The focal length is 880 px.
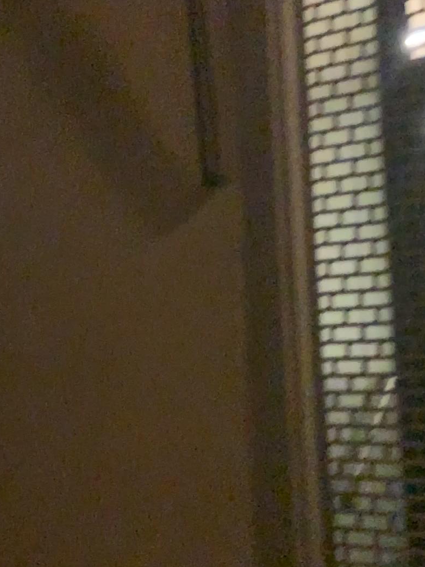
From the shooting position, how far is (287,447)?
3.20 m

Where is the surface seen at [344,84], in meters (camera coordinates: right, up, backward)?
(0.50, 0.75, -3.29)

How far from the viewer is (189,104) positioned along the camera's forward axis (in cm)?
343

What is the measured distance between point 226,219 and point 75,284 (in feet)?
2.54

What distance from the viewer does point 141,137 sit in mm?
3541

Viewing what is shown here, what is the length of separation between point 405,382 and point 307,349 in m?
0.37

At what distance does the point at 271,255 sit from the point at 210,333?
38cm

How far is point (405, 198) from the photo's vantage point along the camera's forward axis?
3127mm

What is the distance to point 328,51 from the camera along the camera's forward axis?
3.33 meters

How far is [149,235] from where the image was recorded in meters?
3.50

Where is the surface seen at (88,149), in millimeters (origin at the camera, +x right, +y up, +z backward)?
(-525, 564, -3682)

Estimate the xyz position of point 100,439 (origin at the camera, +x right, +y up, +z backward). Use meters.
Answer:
(-0.46, -0.64, -3.59)

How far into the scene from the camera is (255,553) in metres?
3.22

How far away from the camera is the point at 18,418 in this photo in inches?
151

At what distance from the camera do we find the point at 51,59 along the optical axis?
12.5 feet
